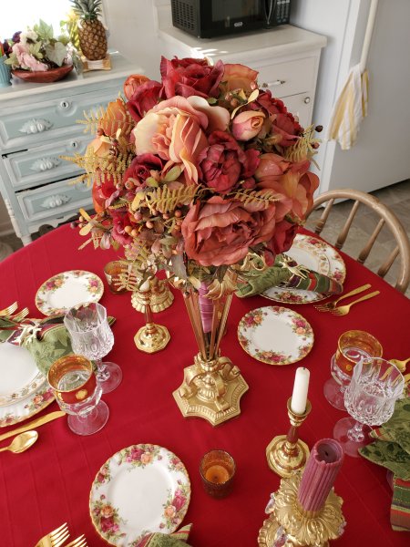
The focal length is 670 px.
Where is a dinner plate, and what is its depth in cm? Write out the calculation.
Pixel: (138, 494)
Edge pixels: (97, 531), (179, 459)
Span in pixels = sqrt((179 - 97)^2 + (531 - 459)^2) = 109 px
Real span: about 17.2 cm
Depth = focal length * real span / span in pixels = 670 * 17.2 / 109 = 105.7 cm
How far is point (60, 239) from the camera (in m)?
1.536
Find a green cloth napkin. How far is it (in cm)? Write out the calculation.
Pixel: (285, 279)
Edge pixels: (238, 278), (341, 283)
Span in pixels = sqrt((341 - 238)^2 + (283 - 278)^2) = 103 px
Real span: about 20.8 cm
Depth = focal length * real span / span in pixels = 670 * 20.8 / 103 = 135.3 cm
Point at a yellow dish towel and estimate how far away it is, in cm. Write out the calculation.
Pixel: (350, 109)
Edge pixels: (341, 148), (359, 65)
Span in pixels = sqrt((359 - 341)^2 + (148 - 65)^2) = 85 px
Real span: about 29.5 cm
Depth = focal length * real span / span in pixels = 670 * 29.5 / 85 = 232.5 cm
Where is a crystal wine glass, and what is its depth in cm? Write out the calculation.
Pixel: (368, 401)
Edge pixels: (344, 451), (388, 361)
Span in pixels = sqrt((388 - 344)^2 + (451 - 361)^2) = 100 px
Real span: about 16.4 cm
Depth = focal length * real span / span in pixels = 670 * 16.4 / 100 = 109.9 cm
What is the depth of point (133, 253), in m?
0.973
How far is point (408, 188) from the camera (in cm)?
292.8
